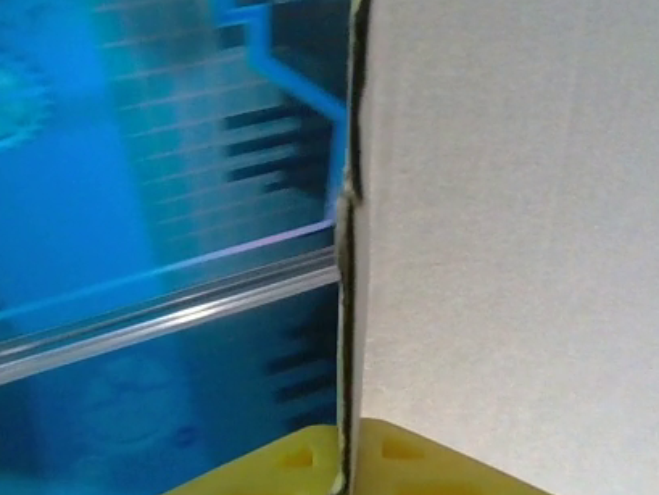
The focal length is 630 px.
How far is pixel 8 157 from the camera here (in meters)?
0.613

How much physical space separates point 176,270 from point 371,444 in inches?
31.65

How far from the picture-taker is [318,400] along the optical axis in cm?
85.9

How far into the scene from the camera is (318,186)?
828 mm

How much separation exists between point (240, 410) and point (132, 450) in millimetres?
143

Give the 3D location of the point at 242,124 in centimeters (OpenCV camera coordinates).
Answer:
(-9.6, -13.5, 69.4)

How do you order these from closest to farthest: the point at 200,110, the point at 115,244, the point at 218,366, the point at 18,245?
1. the point at 200,110
2. the point at 18,245
3. the point at 115,244
4. the point at 218,366

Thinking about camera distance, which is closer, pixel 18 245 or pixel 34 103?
pixel 34 103

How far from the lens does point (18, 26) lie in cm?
51.1

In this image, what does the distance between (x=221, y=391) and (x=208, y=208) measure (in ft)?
0.827

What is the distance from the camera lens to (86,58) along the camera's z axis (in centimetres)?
55.8

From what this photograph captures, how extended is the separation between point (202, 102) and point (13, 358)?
0.454 metres

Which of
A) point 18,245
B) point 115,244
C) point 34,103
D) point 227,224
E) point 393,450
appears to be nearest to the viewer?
point 393,450

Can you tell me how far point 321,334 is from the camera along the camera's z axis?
0.915m

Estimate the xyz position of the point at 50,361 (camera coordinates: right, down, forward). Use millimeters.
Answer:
(-373, 153, 852)

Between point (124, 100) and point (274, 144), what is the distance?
186 mm

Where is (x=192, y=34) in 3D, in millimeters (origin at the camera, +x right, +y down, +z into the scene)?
(-127, -197, 578)

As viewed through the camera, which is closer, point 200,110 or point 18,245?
point 200,110

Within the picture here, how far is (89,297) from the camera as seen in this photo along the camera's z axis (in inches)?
32.80

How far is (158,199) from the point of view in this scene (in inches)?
29.03

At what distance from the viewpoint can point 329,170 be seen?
81.1 centimetres

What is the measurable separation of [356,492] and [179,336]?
861mm

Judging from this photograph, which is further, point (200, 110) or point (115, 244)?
point (115, 244)
